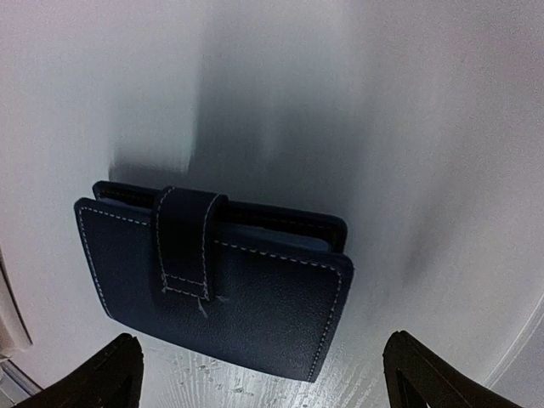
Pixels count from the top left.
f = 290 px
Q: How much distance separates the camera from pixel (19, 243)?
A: 6.7 in
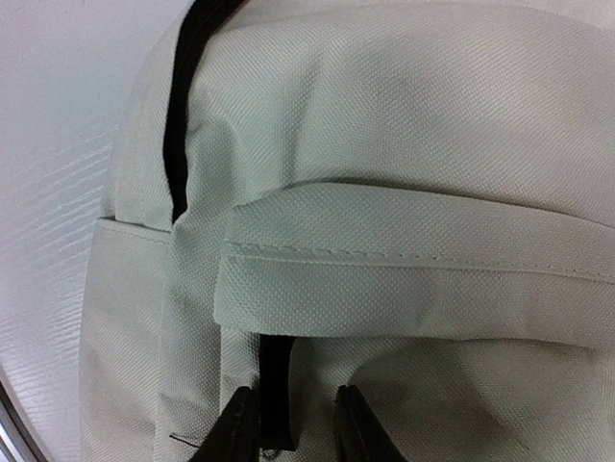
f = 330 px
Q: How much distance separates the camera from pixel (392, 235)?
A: 3.2 in
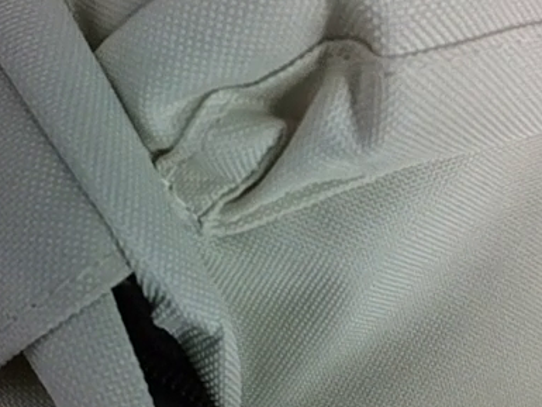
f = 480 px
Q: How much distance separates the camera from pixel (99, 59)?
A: 2.9 in
